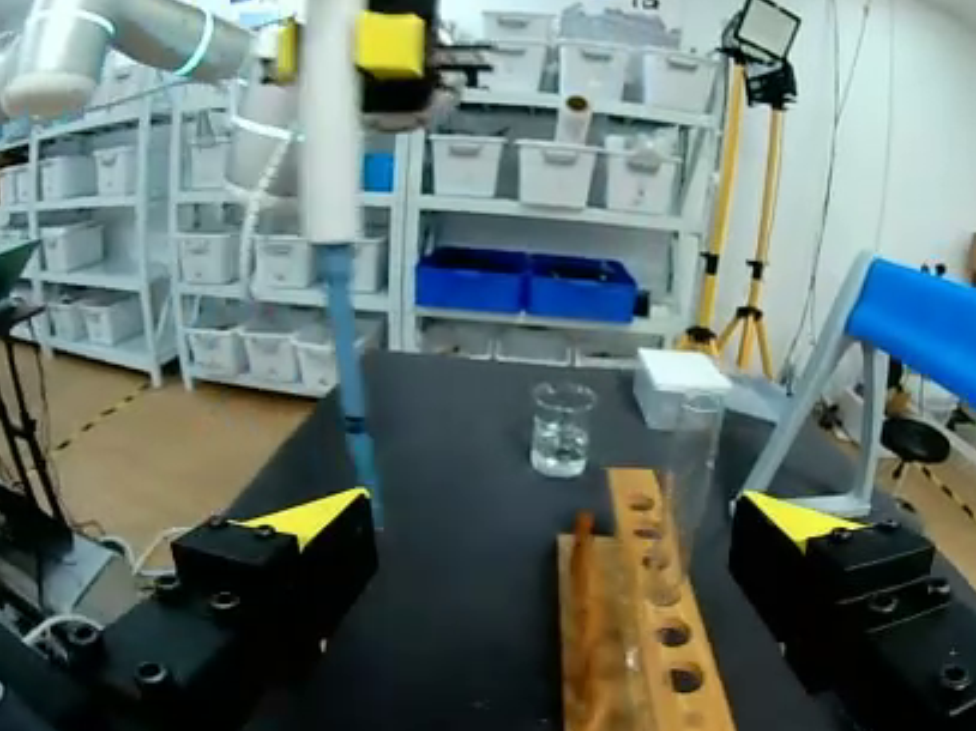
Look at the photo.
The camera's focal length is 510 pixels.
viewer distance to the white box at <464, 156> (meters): 1.81
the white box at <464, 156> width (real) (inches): 10
